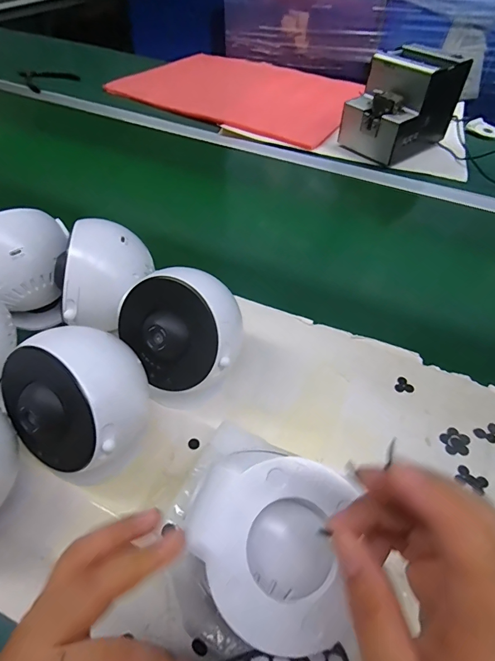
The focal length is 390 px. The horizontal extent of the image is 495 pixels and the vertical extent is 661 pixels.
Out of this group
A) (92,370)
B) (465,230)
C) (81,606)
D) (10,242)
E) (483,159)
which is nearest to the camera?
(81,606)

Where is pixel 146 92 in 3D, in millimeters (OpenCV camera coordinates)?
(-242, -569, 929)

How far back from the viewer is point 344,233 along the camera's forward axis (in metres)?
1.22

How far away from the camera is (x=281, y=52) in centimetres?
101.9

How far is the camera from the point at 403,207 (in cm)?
110.4

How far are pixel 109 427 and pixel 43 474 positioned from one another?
98mm

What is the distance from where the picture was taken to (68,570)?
7.19 inches

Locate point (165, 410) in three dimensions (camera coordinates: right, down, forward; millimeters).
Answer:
(-78, 76, 370)

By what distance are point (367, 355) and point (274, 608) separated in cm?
27.9

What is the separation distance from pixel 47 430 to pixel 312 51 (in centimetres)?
112.2

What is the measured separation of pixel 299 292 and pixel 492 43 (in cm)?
78.3

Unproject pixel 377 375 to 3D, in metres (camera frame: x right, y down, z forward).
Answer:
(0.136, 0.047, 0.404)

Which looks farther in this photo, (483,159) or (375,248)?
(375,248)

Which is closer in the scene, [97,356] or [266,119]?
[97,356]

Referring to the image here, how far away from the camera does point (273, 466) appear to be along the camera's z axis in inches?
8.06

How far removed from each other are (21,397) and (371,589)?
249mm

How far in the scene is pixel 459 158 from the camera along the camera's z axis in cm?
77.6

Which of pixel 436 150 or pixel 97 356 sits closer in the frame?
pixel 97 356

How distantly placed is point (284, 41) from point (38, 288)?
3.222ft

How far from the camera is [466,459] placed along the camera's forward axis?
0.35m

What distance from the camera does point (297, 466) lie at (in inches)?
8.14

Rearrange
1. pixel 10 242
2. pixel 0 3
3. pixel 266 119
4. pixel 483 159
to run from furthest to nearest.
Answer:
pixel 0 3, pixel 266 119, pixel 483 159, pixel 10 242

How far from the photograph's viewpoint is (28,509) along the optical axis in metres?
0.31
